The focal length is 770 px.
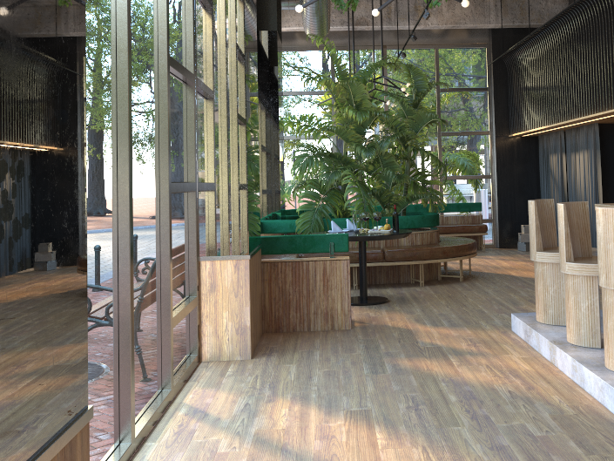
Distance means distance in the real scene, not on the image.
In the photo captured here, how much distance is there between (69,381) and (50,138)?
0.57 m

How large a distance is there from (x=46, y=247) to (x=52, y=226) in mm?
59

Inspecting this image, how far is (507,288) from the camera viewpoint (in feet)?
29.6

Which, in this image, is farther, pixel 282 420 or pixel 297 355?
pixel 297 355

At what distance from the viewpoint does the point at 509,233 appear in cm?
1391

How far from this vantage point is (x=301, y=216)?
9771mm

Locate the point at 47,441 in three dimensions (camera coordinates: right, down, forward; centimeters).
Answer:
(-55, 44, 178)

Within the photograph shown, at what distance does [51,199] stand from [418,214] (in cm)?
929

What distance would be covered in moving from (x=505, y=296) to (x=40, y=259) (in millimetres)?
7289

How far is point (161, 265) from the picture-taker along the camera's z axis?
4.97 m

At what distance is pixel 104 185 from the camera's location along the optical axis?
3.74 m

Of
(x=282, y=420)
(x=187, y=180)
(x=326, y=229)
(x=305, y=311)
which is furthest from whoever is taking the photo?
(x=326, y=229)

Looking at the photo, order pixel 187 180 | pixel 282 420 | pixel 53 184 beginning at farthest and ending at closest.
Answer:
pixel 187 180, pixel 282 420, pixel 53 184

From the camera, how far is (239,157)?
5.94 metres

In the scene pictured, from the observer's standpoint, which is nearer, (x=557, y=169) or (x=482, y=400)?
(x=482, y=400)

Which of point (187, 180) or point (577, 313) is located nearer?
point (577, 313)

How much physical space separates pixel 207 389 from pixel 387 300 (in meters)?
3.53

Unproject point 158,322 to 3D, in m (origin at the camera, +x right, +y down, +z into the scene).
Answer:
(-0.89, 0.55, 4.93)

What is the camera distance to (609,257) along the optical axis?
4.49m

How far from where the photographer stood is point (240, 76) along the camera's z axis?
5.90 m

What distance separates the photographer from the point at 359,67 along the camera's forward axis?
14020 millimetres

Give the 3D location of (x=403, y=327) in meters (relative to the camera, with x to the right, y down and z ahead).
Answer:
(0.87, 0.86, 7.00)

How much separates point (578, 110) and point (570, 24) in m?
1.18
